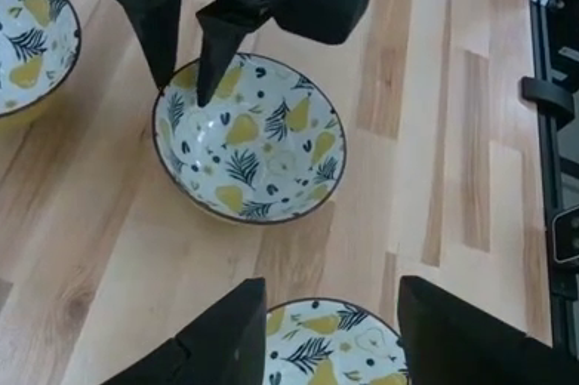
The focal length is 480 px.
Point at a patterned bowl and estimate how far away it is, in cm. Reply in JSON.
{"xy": [252, 148], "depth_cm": 33.7}
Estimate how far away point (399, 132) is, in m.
0.402
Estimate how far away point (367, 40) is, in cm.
43.8
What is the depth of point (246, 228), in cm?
32.4
